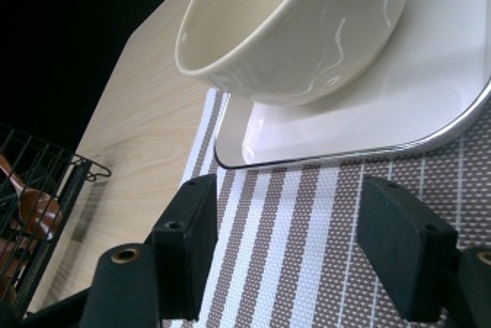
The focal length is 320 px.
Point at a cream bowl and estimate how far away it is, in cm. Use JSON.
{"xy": [277, 51], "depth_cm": 11.4}
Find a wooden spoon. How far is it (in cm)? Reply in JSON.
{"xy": [40, 209], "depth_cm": 36.3}
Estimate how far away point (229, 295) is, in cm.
16.8
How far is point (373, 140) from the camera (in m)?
0.138
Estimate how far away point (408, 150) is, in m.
0.113
